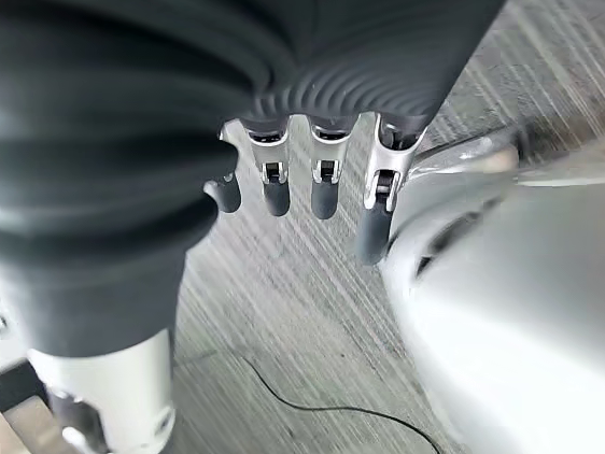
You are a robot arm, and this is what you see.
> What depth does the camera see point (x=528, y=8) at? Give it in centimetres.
It's 49 cm away.
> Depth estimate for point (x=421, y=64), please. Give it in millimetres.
Its depth is about 76 mm.
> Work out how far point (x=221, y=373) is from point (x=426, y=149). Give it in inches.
Roughly 33 in.
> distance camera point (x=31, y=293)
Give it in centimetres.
Around 5 cm.
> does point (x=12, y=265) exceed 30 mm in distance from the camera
Yes.
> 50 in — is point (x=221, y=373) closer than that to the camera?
Yes.
